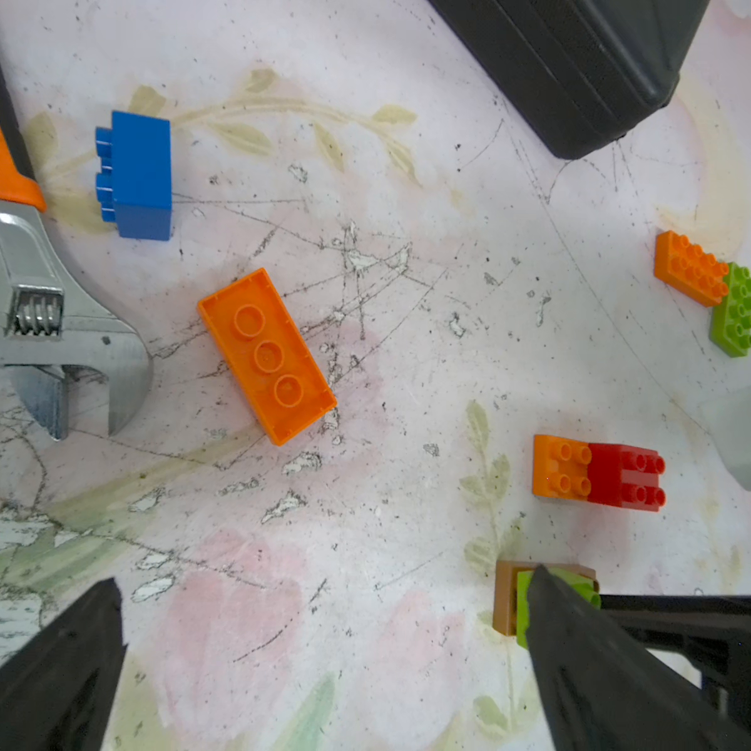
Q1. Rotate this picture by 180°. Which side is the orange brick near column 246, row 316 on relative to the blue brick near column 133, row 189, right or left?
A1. left

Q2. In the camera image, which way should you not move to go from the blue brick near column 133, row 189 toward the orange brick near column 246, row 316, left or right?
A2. left

